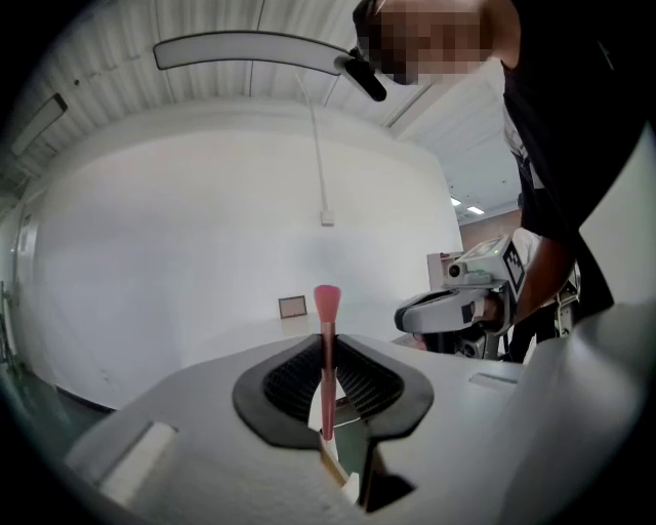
- Does the spot at pixel x=321, y=273 or the spot at pixel x=331, y=305 sit farther from the camera?
Options: the spot at pixel x=331, y=305 | the spot at pixel x=321, y=273
- the spot at pixel x=321, y=273
- The spot at pixel x=326, y=271 — depth?
Options: 77.0 inches | 38.8 inches
- 38.8 inches
- What depth would a depth sensor at the camera report for the spot at pixel x=409, y=259?
Options: 25.4 inches | 6.3 inches | 51.2 inches | 12.6 inches
- 51.2 inches
- Of the spot at pixel x=294, y=230 and the spot at pixel x=370, y=271, which has the smaller depth?
Options: the spot at pixel x=370, y=271 | the spot at pixel x=294, y=230
- the spot at pixel x=294, y=230
- Any idea how far the spot at pixel x=321, y=273 is from the spot at pixel x=331, y=305?
Options: 33.9 inches | 19.3 inches | 59.6 inches
- 33.9 inches
- How far away does the spot at pixel x=414, y=272 sit from the point where this was shot?
Options: 7.0 inches | 13.7 inches | 51.7 inches | 26.6 inches
- 51.7 inches
- What's the 3D distance the spot at pixel x=409, y=259 to the spot at pixel x=326, y=271?
Options: 64.9 inches | 31.9 inches
- 31.9 inches
